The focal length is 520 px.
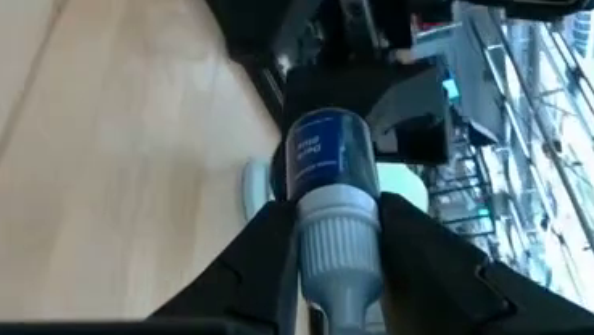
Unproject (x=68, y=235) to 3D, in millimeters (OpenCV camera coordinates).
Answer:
(-120, 36, 275)

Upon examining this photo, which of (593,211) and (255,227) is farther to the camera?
(593,211)

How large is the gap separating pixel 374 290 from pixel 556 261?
4.696m

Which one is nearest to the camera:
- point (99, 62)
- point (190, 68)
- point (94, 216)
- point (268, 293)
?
point (268, 293)

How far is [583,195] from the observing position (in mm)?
4237

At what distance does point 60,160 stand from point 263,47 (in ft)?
0.684

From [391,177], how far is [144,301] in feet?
0.884

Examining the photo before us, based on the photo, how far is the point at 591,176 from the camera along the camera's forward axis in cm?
421.8

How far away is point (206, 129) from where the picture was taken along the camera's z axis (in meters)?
0.480

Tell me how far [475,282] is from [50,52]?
28.2 centimetres

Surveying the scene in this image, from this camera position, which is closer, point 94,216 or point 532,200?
point 94,216

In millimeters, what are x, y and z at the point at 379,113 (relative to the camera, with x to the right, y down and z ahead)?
(27, -18, 170)

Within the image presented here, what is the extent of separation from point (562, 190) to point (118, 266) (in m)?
4.577

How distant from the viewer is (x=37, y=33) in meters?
0.278

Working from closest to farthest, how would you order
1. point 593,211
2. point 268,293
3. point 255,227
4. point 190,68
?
1. point 268,293
2. point 255,227
3. point 190,68
4. point 593,211

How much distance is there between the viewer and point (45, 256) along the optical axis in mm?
257

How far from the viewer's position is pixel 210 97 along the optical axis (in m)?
0.504

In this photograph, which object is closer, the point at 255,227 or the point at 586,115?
the point at 255,227

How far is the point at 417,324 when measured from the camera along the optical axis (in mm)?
79

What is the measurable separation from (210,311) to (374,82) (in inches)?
5.06

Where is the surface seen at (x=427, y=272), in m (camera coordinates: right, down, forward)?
(0.018, 0.015, 0.075)

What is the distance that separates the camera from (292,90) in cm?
18.3

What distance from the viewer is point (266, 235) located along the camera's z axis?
8.5 centimetres
